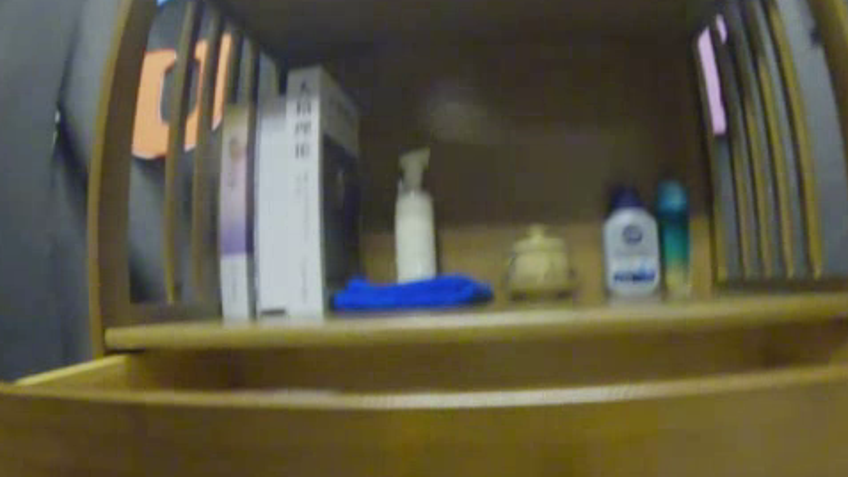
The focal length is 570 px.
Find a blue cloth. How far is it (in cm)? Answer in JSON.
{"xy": [452, 289], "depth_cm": 48.7}
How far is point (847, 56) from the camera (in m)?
0.293
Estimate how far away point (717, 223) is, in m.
0.596
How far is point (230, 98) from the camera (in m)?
0.471
